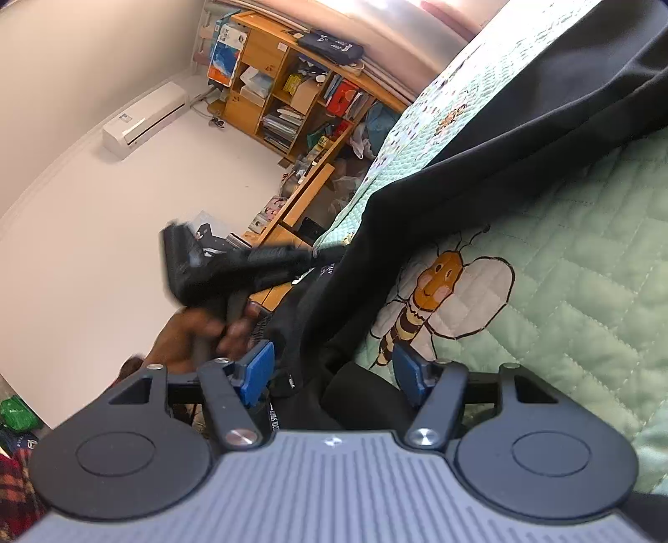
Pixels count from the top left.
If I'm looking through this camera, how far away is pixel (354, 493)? 0.04 metres
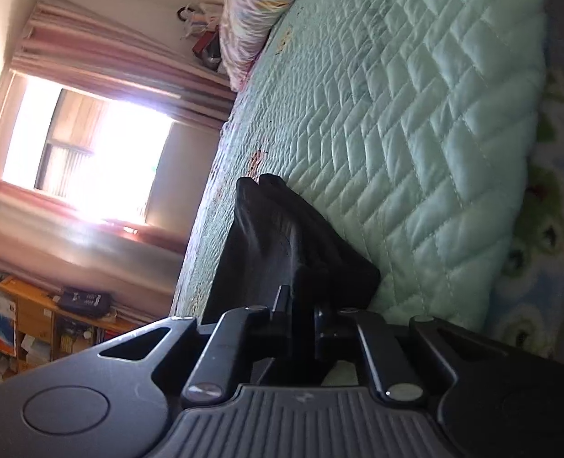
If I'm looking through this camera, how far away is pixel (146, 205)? 2.57 metres
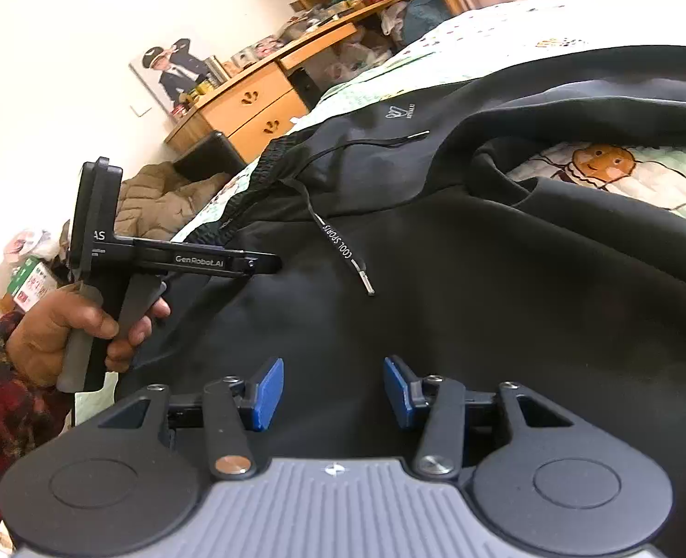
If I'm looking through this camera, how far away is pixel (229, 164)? 1.10 metres
